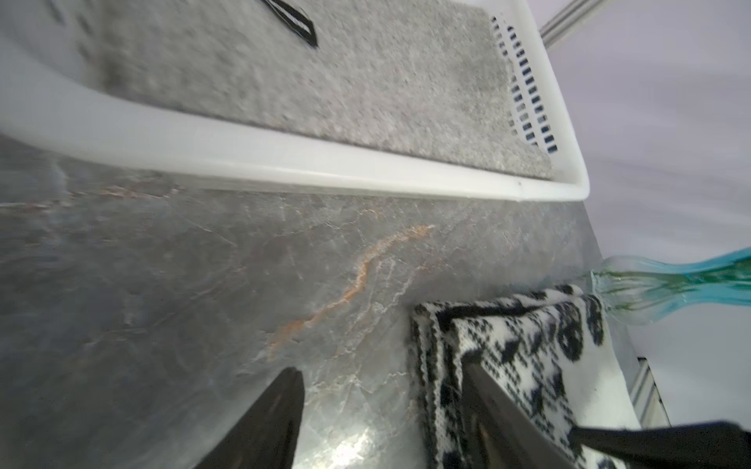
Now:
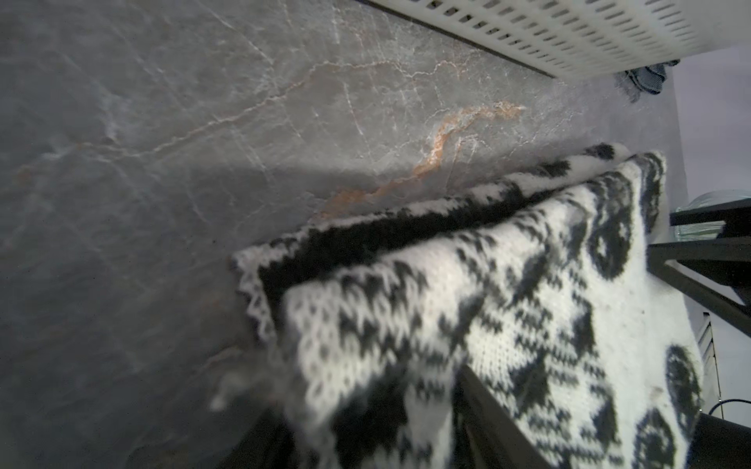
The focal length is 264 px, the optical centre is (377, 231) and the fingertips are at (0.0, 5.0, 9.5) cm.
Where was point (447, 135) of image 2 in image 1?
[369, 262]
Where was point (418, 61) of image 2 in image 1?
[344, 216]
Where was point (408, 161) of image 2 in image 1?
[338, 289]
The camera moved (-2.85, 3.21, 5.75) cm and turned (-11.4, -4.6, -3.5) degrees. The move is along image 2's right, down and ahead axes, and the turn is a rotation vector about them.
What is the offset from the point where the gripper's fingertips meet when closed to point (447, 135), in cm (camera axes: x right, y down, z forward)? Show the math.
Match in image 1: (369, 262)
Lens distortion: small, but non-square pixels can throw off triangulation
Depth ≈ 14.6 cm
Right of the camera ≈ 3.9 cm
Down from the camera ≈ -5.0 cm
Offset = (right, down, depth) - fingertips = (3.9, -5.0, 14.6) - (0.0, 5.0, 9.5) = (3.9, -10.0, 5.1) cm
Would the fingertips close on that exact spot? no
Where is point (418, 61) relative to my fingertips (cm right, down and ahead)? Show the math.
Match in image 1: (344, 216)
Lens distortion: small, but non-square pixels can throw off triangulation
Depth ≈ 13.8 cm
Right of the camera ≈ 2.2 cm
Down from the camera ≈ -8.3 cm
Offset = (right, down, depth) - fingertips = (2.2, -8.3, 13.8) - (0.0, 5.0, 9.5) = (2.2, -13.3, 4.3) cm
Would the fingertips close on that exact spot? no
